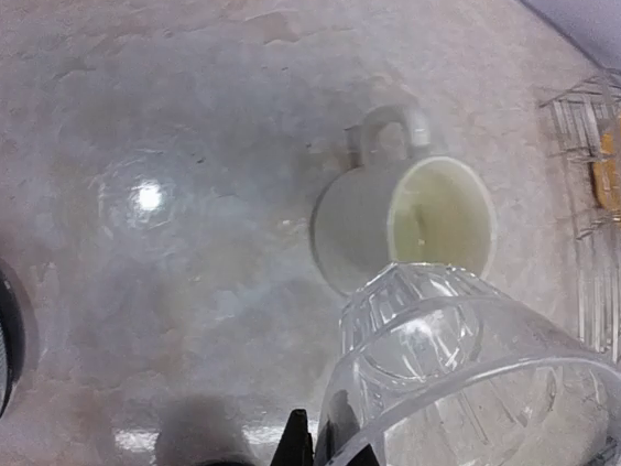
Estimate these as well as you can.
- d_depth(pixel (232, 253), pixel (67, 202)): 0.044 metres
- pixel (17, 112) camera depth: 0.191 metres
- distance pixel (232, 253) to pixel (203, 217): 0.031 metres
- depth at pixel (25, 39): 0.190 metres
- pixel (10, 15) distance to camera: 0.183 metres
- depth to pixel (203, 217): 0.244 metres
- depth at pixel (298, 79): 0.274 metres
